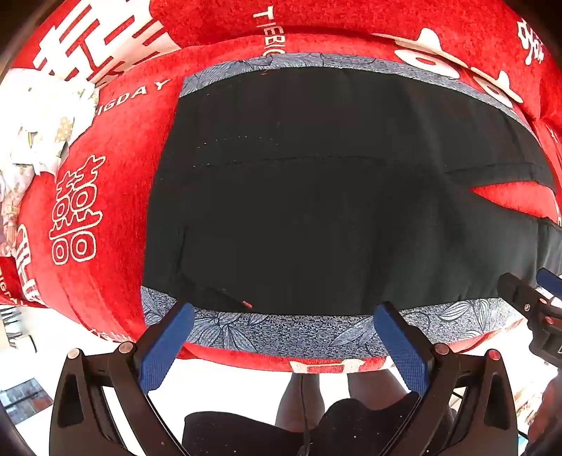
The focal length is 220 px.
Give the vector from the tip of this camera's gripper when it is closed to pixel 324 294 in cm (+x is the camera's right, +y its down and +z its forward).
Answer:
(3.7, 1.5, 5.3)

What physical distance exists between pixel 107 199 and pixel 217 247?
20.3 centimetres

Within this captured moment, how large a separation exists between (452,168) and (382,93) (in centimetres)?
11.2

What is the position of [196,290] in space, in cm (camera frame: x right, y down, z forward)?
(-8.3, 5.0, 19.3)

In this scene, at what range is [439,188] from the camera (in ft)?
0.550

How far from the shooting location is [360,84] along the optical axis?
185 millimetres

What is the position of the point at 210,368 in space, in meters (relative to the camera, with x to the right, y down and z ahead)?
(-0.313, 0.566, 0.784)

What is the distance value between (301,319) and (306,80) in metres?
0.246

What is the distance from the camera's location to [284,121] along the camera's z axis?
0.609ft

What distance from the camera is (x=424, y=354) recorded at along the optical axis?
6.2 cm

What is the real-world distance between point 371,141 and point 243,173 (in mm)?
124

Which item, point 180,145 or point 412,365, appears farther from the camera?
point 180,145

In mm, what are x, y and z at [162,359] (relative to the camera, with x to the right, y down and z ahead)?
(-51, 51, 71)

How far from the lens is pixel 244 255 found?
0.187 m

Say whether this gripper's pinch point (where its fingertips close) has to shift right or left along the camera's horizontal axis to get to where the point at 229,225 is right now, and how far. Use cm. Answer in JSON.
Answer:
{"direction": "left", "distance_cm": 4.6}

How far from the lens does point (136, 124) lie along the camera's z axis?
0.245 metres

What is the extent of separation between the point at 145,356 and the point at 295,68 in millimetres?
284

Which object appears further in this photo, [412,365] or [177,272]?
[177,272]

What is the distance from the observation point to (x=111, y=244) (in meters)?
0.225

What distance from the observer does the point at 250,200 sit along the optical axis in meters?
0.187

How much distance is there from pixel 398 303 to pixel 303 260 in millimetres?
98

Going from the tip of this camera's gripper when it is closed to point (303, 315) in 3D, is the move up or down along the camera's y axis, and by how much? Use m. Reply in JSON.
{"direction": "down", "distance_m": 0.034}

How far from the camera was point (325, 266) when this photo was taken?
0.183 meters

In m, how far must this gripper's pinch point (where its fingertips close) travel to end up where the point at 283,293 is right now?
0.057

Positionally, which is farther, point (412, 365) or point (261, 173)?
point (261, 173)
